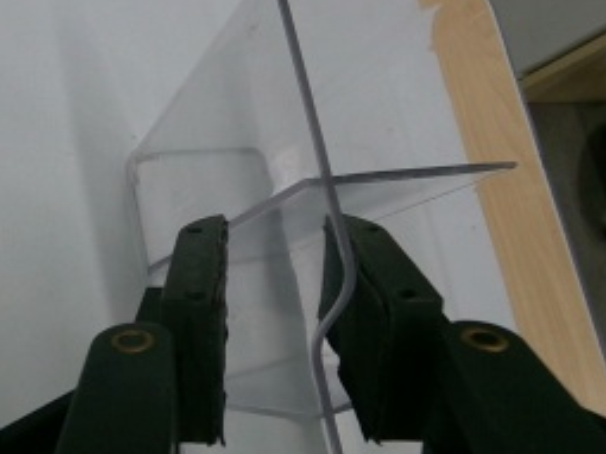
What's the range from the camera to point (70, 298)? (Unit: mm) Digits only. 152
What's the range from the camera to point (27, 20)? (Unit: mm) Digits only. 164
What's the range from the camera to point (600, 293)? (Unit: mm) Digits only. 1481
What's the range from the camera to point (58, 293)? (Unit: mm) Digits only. 150
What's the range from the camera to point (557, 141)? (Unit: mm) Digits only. 1559
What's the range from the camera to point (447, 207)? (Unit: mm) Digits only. 258
